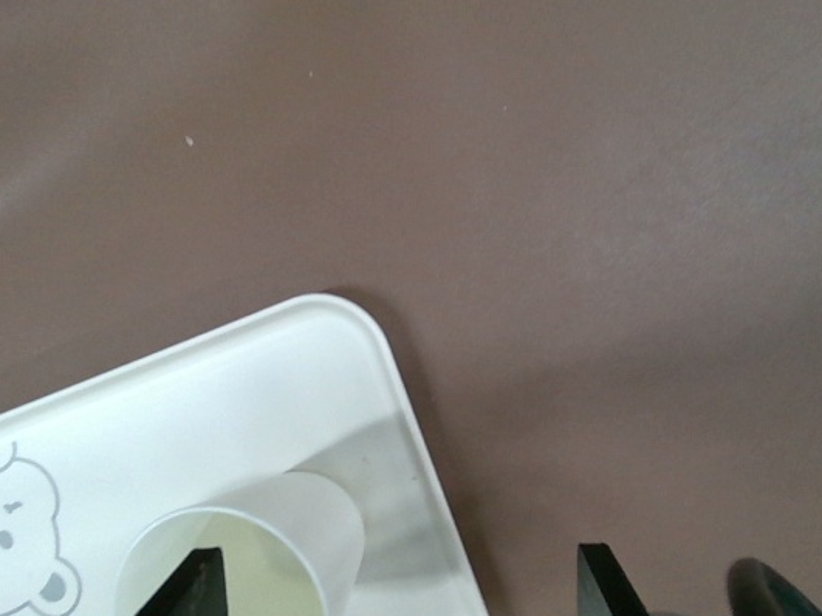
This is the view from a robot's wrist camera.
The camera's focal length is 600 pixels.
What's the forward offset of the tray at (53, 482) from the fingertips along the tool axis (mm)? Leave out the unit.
126
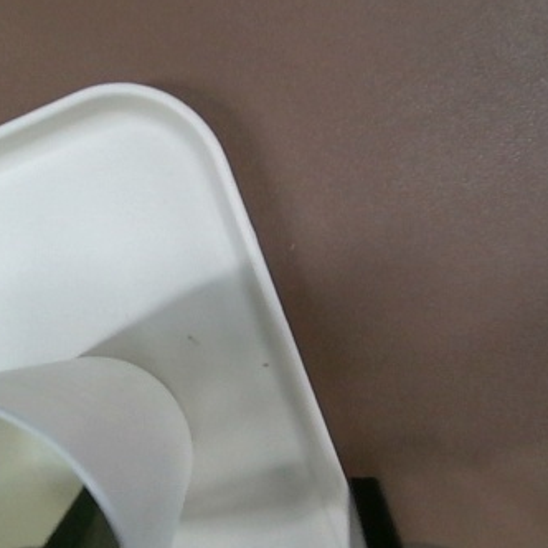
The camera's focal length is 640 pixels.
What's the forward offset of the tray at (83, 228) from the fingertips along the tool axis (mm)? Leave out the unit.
40
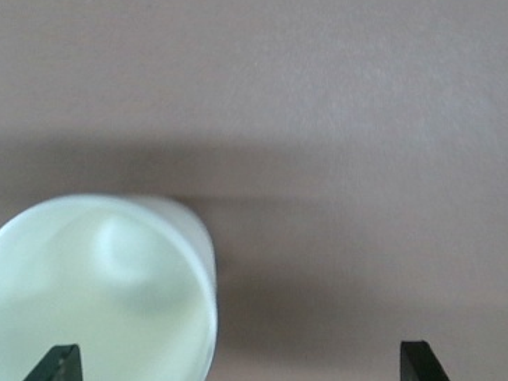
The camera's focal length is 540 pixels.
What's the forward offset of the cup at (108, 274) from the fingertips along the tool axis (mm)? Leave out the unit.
71
